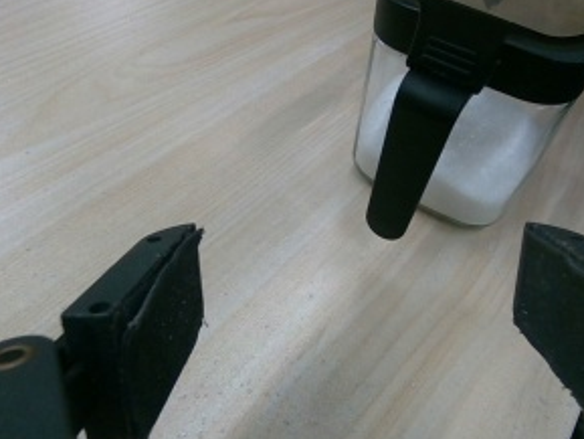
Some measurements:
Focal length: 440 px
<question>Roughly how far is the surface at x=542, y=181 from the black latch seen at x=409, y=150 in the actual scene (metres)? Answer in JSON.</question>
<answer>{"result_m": 0.112}</answer>
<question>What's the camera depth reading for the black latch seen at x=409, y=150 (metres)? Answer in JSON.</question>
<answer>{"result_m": 0.132}</answer>
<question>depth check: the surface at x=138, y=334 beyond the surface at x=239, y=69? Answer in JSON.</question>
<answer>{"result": false}</answer>
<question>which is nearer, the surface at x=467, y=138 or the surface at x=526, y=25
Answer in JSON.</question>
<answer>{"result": "surface at x=526, y=25"}</answer>
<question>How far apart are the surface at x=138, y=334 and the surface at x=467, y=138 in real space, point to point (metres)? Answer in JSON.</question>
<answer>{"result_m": 0.128}</answer>
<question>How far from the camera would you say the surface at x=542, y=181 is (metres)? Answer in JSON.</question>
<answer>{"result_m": 0.203}</answer>
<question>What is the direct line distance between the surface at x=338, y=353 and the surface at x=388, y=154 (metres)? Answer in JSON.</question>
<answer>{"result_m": 0.069}</answer>
